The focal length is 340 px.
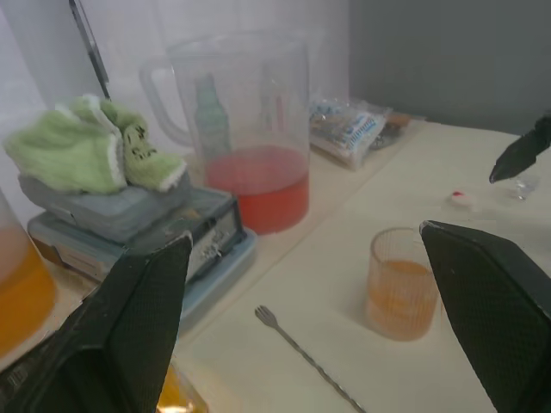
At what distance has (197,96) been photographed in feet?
1.301

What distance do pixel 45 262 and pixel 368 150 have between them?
580 mm

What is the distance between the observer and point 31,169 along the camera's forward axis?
0.353 metres

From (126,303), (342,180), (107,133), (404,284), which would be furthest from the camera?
(342,180)

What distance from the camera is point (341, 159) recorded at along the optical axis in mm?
640

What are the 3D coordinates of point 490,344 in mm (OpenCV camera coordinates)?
(46, 29, 70)

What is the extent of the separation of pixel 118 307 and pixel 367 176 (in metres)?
0.587

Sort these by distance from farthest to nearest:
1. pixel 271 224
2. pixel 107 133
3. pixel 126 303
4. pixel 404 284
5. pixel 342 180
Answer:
pixel 342 180
pixel 271 224
pixel 107 133
pixel 404 284
pixel 126 303

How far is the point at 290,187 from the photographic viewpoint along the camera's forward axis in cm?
47.6

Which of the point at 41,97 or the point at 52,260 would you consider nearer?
the point at 52,260

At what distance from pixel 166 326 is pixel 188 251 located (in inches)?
0.94

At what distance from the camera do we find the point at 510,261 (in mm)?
68

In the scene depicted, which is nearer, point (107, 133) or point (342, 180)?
point (107, 133)

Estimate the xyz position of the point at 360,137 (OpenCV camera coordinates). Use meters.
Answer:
(0.162, -0.127, 0.620)

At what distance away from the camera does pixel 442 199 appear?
1.725 feet

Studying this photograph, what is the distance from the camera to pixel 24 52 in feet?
1.922

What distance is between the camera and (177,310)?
0.086 meters

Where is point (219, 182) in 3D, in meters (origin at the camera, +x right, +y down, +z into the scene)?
(-0.071, -0.032, 0.461)

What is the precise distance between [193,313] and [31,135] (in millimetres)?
253

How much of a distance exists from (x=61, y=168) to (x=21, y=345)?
0.207 m

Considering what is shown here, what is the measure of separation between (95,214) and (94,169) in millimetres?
47

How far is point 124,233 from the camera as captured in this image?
35.9 cm

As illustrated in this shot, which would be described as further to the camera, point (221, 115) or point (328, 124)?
point (328, 124)
